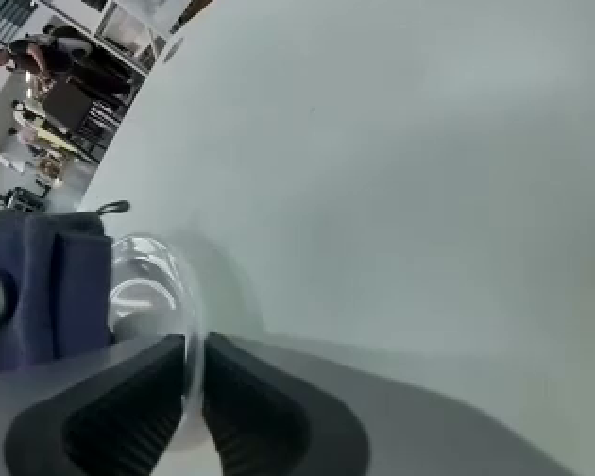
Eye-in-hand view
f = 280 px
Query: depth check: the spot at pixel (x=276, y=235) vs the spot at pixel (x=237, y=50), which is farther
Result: The spot at pixel (x=237, y=50).
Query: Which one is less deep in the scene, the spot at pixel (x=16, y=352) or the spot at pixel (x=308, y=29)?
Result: The spot at pixel (x=16, y=352).
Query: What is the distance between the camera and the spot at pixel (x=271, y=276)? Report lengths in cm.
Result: 14.6 cm.
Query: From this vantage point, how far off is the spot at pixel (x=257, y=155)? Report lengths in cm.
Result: 18.2 cm.
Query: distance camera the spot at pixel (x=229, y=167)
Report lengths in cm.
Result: 19.6 cm.
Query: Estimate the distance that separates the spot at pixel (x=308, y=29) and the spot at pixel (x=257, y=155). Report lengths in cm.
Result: 11.4 cm.
